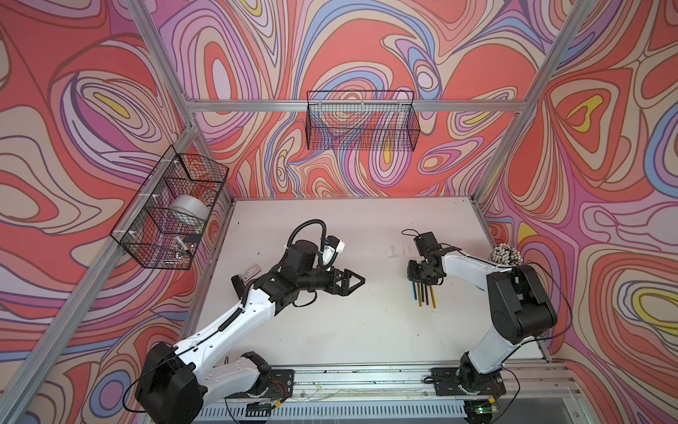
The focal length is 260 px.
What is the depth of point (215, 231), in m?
1.151
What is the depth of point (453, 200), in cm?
125.6
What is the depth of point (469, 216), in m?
1.176
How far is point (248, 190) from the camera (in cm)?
123.0
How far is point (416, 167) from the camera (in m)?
1.151
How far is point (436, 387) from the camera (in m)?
0.739
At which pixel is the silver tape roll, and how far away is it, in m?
(193, 211), 0.739 m
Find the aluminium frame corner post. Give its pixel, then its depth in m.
(228, 196), 1.223 m
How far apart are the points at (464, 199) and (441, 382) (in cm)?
81.0
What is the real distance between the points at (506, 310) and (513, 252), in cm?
42.8
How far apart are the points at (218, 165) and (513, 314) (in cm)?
89.9
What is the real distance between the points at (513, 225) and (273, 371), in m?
0.999
